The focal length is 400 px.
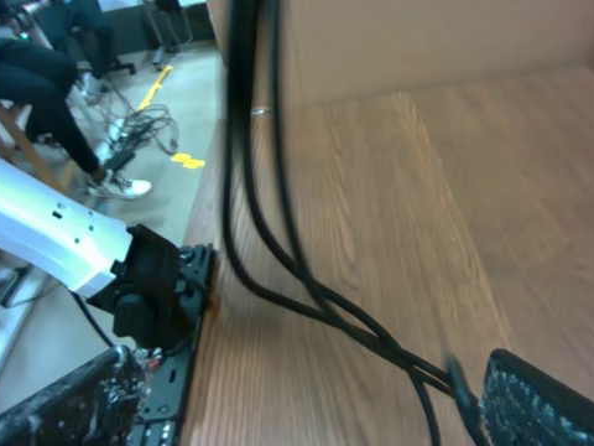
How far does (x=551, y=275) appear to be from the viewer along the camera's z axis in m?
0.477

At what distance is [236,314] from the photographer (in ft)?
1.728

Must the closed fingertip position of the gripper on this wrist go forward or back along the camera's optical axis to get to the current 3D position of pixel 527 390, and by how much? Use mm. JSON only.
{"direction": "back", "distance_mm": 19}

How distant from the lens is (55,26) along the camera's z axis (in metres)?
2.438

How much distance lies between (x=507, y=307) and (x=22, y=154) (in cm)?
208.7

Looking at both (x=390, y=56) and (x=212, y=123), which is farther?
(x=212, y=123)

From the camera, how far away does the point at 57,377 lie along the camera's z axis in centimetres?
150.6

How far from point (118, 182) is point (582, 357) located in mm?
2065

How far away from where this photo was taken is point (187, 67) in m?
3.560

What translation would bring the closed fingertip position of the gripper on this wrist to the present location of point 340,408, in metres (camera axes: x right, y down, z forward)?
(0.041, 0.159, 0.322)

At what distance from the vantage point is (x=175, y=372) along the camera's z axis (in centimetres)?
45.9

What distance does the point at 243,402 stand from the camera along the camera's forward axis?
1.449 ft

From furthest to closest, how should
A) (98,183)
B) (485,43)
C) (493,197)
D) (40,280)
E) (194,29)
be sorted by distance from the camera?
(194,29), (98,183), (40,280), (485,43), (493,197)

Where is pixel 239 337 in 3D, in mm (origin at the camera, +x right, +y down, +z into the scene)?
(-70, 141, 500)

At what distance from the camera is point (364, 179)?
676 millimetres

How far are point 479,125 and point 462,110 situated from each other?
61 mm

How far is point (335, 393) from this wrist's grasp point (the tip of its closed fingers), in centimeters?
36.6

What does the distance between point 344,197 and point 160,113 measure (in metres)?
2.699

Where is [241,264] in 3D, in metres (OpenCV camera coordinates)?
(-0.078, 0.059, 0.581)

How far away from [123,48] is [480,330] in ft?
13.702

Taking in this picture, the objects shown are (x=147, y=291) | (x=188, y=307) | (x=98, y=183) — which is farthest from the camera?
(x=98, y=183)

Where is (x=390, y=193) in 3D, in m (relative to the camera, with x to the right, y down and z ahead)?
(0.150, -0.046, 0.636)

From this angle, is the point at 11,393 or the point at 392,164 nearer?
the point at 392,164

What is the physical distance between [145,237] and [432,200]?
16.37 inches

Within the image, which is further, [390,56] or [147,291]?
[390,56]

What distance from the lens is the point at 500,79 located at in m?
0.828

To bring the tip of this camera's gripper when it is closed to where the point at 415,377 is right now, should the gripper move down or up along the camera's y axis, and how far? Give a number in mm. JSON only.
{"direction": "down", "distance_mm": 128}
